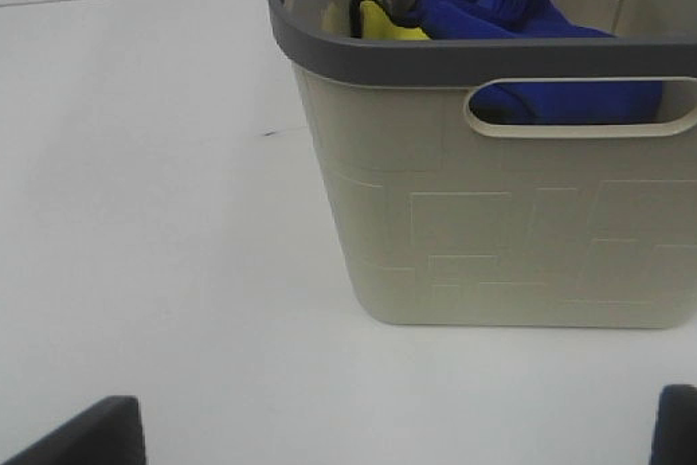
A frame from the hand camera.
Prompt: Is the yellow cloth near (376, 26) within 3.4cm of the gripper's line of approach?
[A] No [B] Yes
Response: [A] No

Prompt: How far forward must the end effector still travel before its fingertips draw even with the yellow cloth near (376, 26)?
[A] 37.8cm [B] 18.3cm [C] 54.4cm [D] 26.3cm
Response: [A] 37.8cm

